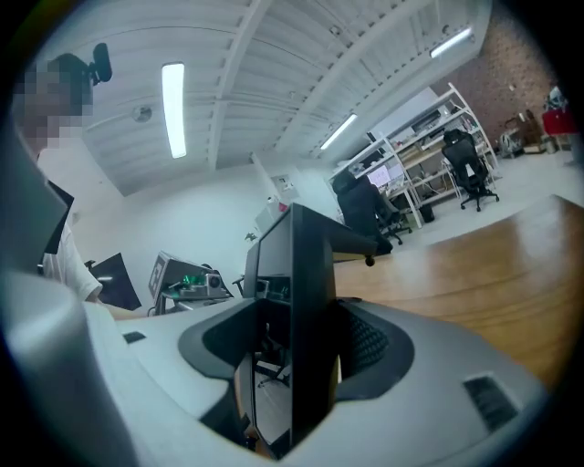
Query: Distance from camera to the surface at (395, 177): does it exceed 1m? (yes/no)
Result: yes
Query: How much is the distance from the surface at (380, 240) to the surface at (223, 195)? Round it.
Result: Best guess: 2.6m.
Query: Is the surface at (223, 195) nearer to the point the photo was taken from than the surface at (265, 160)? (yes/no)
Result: yes
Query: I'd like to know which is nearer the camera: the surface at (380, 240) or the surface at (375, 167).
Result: the surface at (380, 240)
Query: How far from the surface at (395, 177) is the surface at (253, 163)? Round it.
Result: Looks like 3.0m.
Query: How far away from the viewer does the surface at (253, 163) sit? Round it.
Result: Depth: 3.0m.
